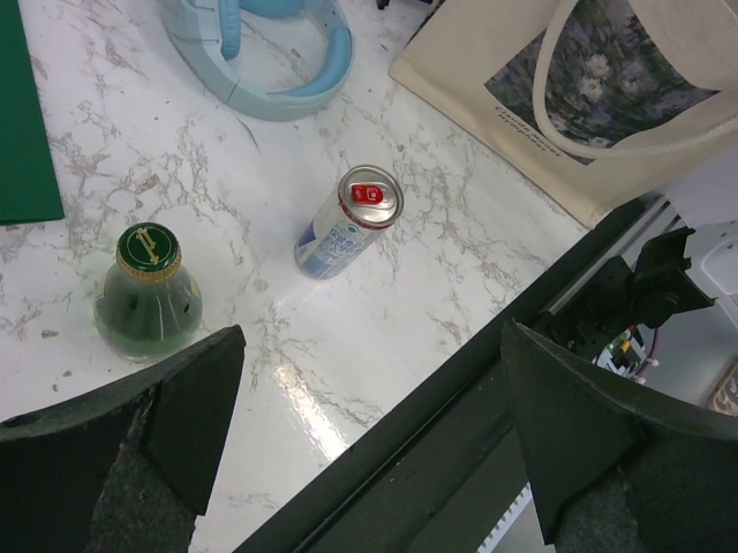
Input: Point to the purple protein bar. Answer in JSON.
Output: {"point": null}
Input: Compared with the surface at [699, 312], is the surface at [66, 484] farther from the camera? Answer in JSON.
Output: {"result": false}
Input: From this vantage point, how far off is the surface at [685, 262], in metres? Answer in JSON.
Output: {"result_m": 0.451}
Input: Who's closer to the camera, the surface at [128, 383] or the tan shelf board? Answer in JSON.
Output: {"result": null}
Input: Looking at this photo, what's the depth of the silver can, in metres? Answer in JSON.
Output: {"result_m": 0.339}
